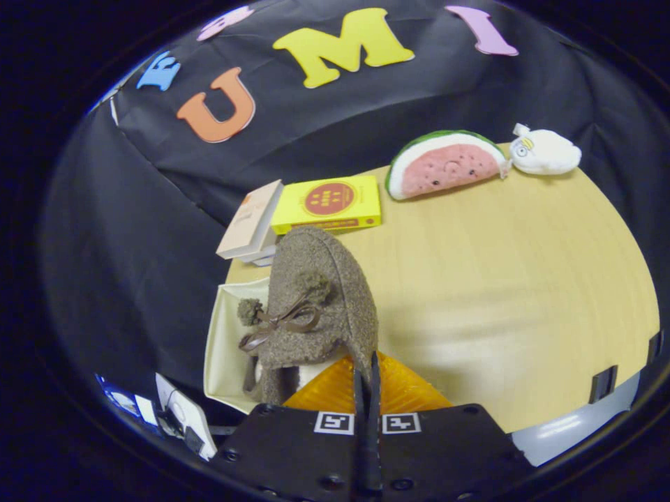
the watermelon plush at column 445, row 163 / the white plush at column 545, row 152 distance (mm):
266
farther of the cream storage box at column 224, row 349 and the wooden table at column 516, row 279:
cream storage box
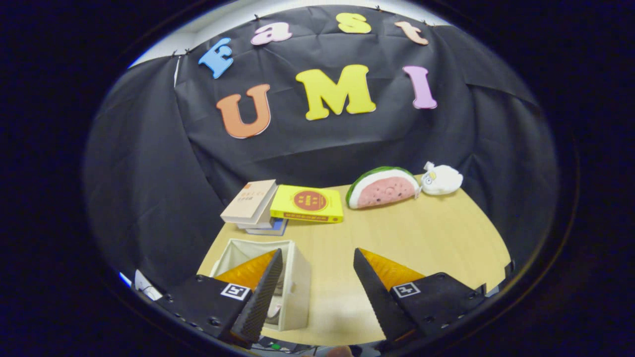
the spot at pixel column 340, row 82 / the desk at column 421, row 238 distance (mm):
842
farther of the spot at pixel column 340, row 82 and the desk at column 421, row 238:
spot at pixel column 340, row 82
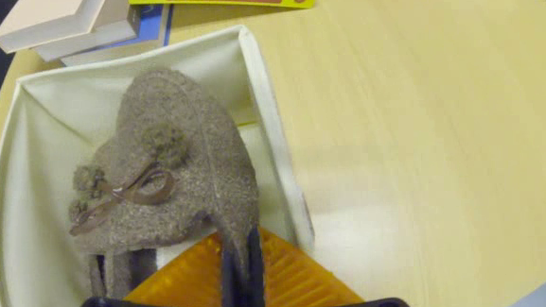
the open storage box at column 39, row 206 / the table at column 446, row 130 distance (mm):
409
farther of the open storage box at column 39, row 206 and the table at column 446, row 130:
table
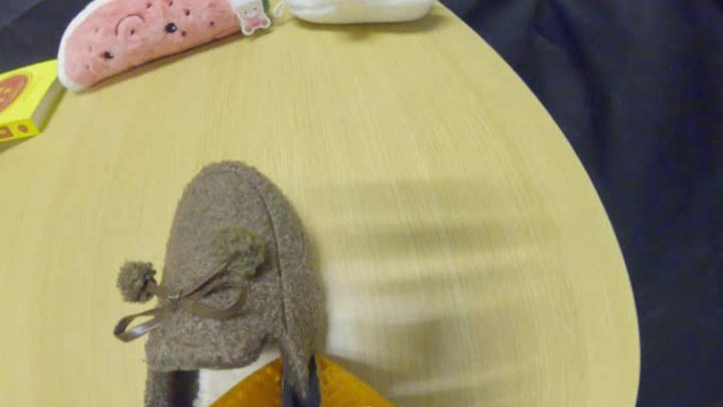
the watermelon plush at column 154, row 21 / the pale wooden tabletop at column 426, row 182 distance (mm):
356
farther of the pale wooden tabletop at column 426, row 182 and the watermelon plush at column 154, row 21:
watermelon plush
